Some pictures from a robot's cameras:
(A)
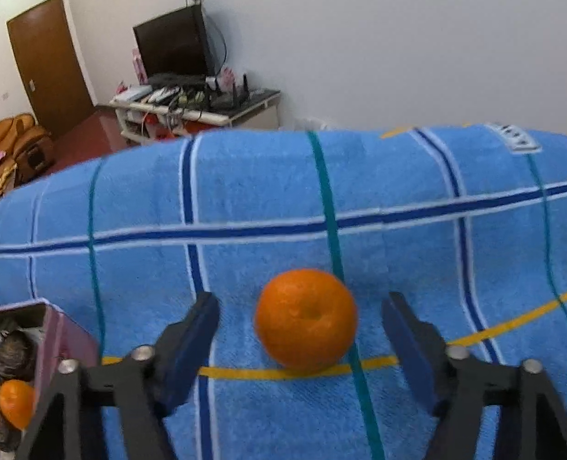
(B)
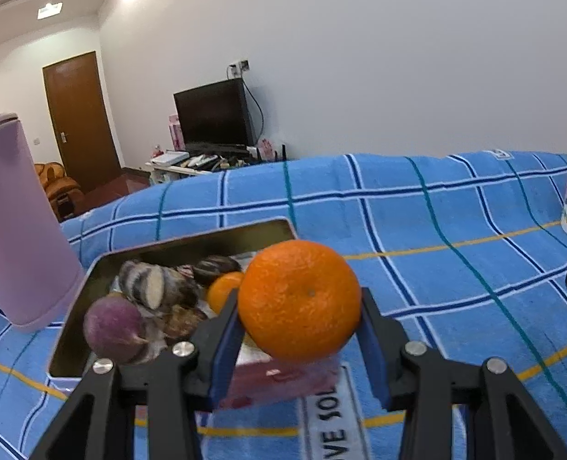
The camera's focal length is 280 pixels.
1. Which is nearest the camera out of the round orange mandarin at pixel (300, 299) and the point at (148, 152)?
the round orange mandarin at pixel (300, 299)
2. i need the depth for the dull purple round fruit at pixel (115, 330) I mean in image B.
164 millimetres
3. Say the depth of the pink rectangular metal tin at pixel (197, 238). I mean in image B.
257 millimetres
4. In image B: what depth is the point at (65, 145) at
3021 millimetres
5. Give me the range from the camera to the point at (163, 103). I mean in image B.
2354 millimetres
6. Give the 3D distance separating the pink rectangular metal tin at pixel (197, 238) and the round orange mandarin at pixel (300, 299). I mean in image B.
188 millimetres
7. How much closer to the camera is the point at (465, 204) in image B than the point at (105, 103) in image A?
2680 millimetres
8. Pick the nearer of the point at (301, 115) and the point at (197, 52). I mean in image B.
the point at (301, 115)
